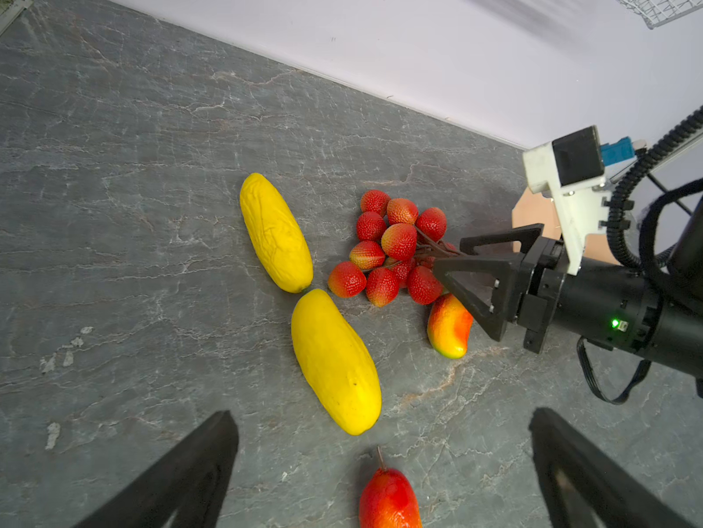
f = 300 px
the point at x=55, y=356 to the red-orange mango near x=388, y=500 straight line	27 centimeters.
the red-orange mango near x=388, y=500 or the point at x=483, y=100 farther away	The point at x=483, y=100.
the point at x=55, y=356 or the point at x=371, y=34 farther away	The point at x=371, y=34.
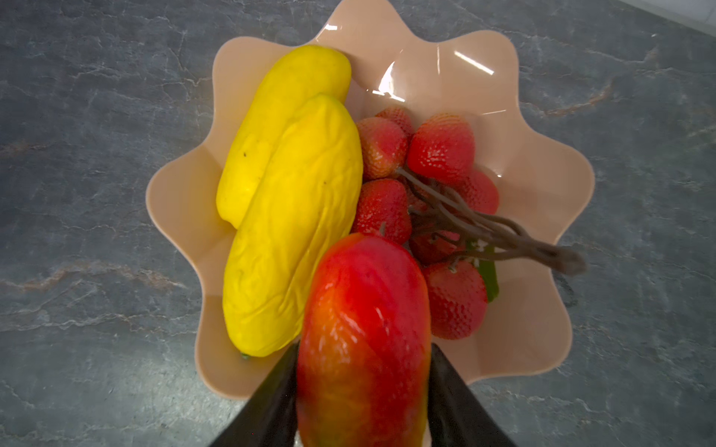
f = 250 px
the smooth yellow fruit near x=271, y=116 to the held mango near x=364, y=336 straight line	12 centimeters.
the held mango near x=364, y=336 or the wrinkled yellow fruit near x=298, y=216 farther away	The wrinkled yellow fruit.
the point at x=636, y=98 or the smooth yellow fruit near x=271, y=116 farther away	The point at x=636, y=98.
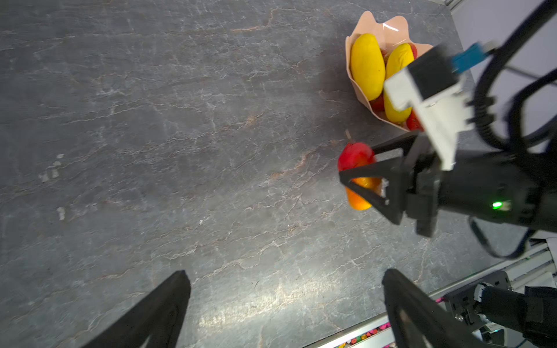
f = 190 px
the point at x=57, y=15 to the peach-pink fruit bowl near x=373, y=22 straight line	54 centimeters.
the point at x=263, y=218 or the peach-pink fruit bowl near x=373, y=22 farther away	The peach-pink fruit bowl near x=373, y=22.
the point at x=490, y=277 or the point at x=94, y=74 farther away	The point at x=490, y=277.
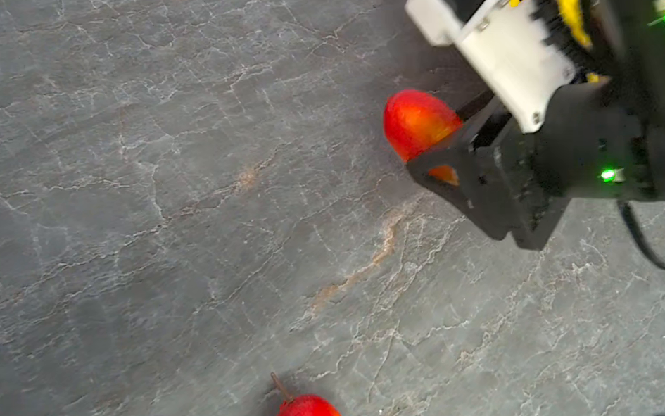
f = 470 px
the point at x=130, y=5 to the point at x=1, y=350 straight line	25 centimeters.
the point at x=325, y=189 or the point at x=566, y=84 farther away	The point at x=325, y=189.
the point at x=319, y=180 or the point at x=1, y=350 farther away	The point at x=319, y=180.
